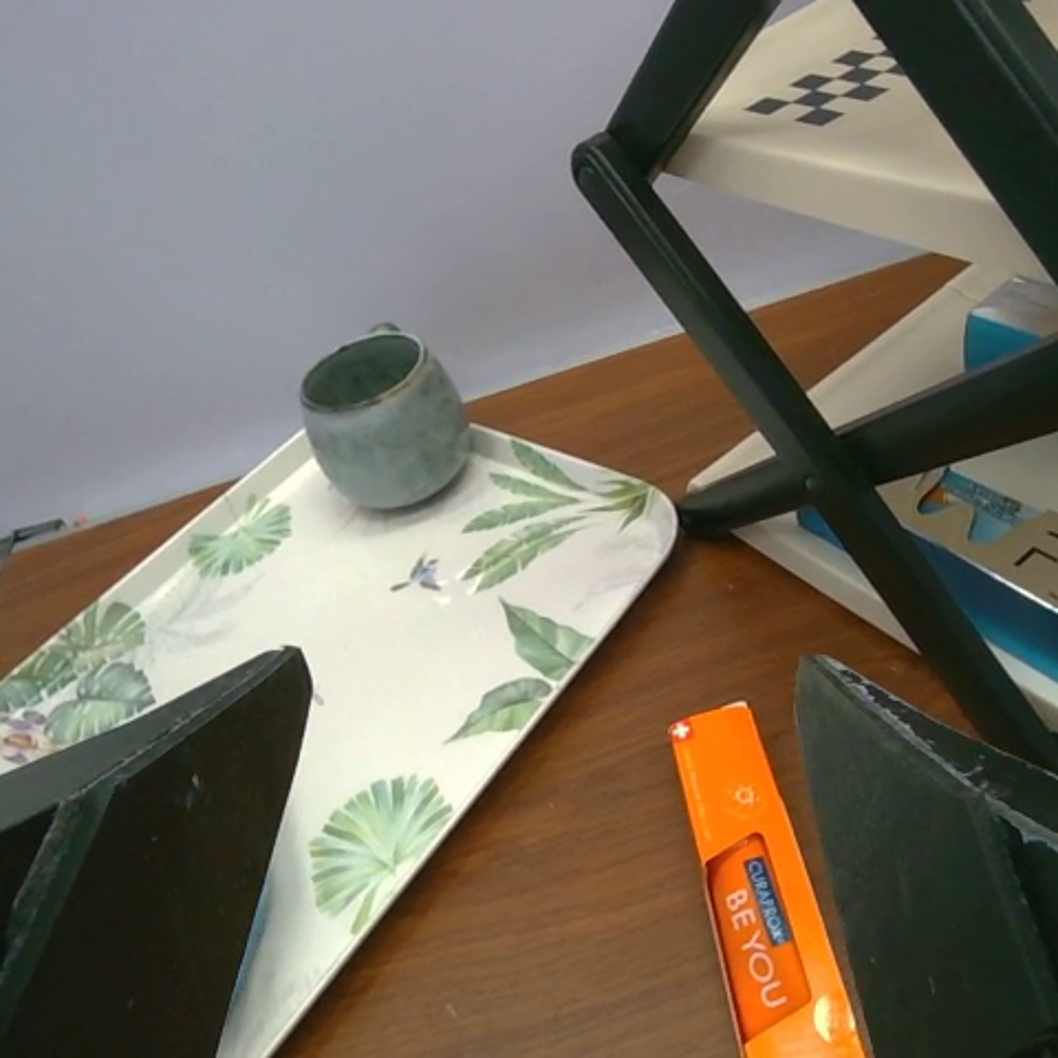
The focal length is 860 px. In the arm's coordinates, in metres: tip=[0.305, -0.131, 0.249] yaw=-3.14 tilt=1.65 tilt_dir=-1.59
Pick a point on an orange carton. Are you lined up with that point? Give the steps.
Orange carton: at (765, 926)
Spot straight below the gripper: below the picture
Gap right in the picture ≈ 0.025 m
Gap up in the picture ≈ 0.035 m
Picture right, in the arm's axes = (cos(yaw), sin(yaw)) = (cos(-3.14), sin(-3.14)) = (-1.000, -0.002)
Picture up, in the arm's axes = (-sin(yaw), cos(yaw)) = (0.002, -1.000)
Move = gap right × picture right + gap up × picture up = 0.025 × (-1.000, -0.002) + 0.035 × (0.002, -1.000) = (-0.025, -0.035) m
Target = tip + move = (0.305, -0.131) + (-0.025, -0.035) = (0.280, -0.166) m
Distance to move = √((-0.025)² + (-0.035)²) = 0.043 m
Lined up (within 0.02 m)? 0.043 ≥ 0.02, so no
